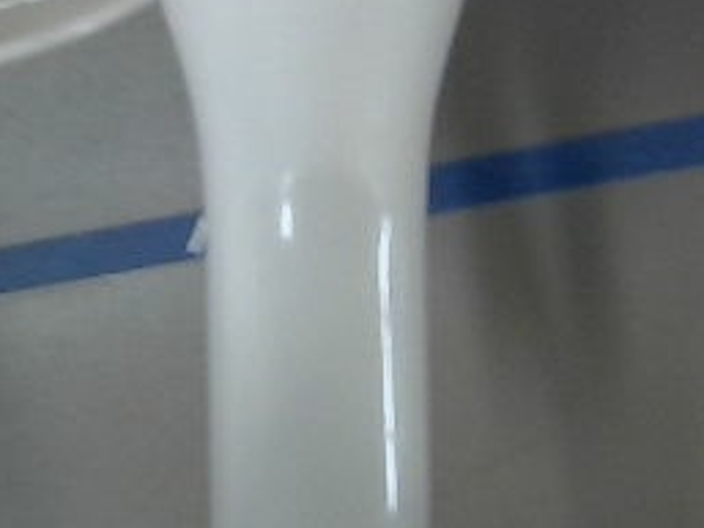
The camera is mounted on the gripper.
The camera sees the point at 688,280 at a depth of 25.5 cm.
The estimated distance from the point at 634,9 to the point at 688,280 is 5.5 cm.
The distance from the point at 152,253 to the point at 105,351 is 2.5 cm.
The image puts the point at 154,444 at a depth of 26.8 cm.
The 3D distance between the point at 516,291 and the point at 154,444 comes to 8.2 cm.
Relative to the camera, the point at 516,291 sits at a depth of 25.5 cm.
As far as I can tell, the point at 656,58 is 23.8 cm from the camera.
